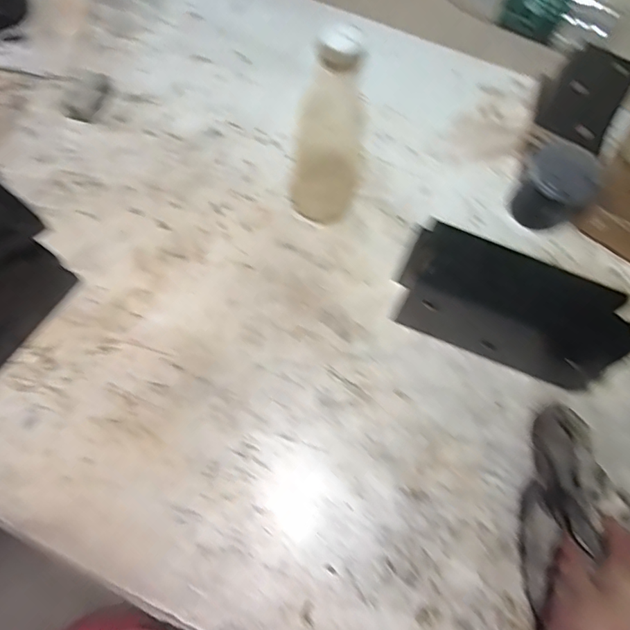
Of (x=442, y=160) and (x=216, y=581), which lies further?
(x=442, y=160)

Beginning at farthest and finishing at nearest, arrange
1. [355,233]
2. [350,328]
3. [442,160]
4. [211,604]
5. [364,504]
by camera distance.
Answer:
[442,160] > [355,233] > [350,328] > [364,504] > [211,604]

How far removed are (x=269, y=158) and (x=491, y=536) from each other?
0.506 meters

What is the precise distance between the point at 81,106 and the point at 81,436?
1.454 ft

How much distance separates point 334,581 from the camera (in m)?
0.438

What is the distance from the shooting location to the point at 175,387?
0.503 metres

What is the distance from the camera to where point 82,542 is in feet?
1.442

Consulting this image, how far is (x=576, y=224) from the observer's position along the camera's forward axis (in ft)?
2.089

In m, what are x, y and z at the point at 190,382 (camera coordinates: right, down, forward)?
(-0.127, 0.069, 0.507)

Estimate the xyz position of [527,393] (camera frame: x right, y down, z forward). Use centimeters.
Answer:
(22.7, 8.3, 52.8)

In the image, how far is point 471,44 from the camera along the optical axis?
2.659 ft

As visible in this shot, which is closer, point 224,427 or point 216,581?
point 216,581

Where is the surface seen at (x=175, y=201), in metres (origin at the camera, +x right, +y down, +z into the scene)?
(-0.175, -0.143, 0.612)

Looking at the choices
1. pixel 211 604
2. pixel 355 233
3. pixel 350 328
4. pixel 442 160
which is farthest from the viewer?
pixel 442 160

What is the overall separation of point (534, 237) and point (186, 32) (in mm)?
610

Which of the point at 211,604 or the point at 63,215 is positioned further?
the point at 63,215

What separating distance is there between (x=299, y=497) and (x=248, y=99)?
0.556 metres

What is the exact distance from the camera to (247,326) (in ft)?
1.759

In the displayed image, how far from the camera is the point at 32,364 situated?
506mm

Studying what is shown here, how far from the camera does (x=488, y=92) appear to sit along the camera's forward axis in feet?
2.393

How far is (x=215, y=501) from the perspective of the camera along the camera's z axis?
0.460 meters

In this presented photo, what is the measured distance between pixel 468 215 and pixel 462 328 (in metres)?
0.175

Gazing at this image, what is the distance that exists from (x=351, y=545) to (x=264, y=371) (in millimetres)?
182
